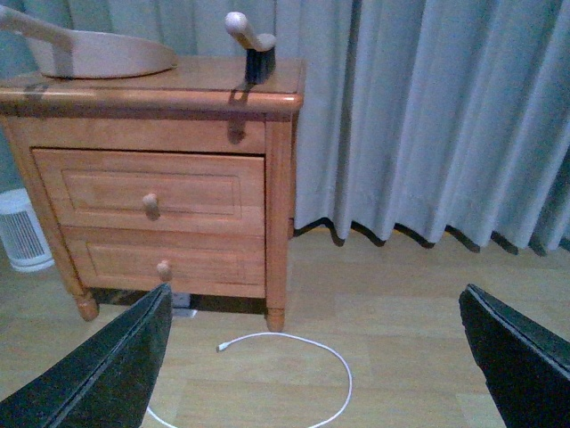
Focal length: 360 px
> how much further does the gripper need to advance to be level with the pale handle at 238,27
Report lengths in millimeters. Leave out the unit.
438
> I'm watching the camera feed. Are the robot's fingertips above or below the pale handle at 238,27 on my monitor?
below
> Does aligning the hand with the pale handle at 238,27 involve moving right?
nope
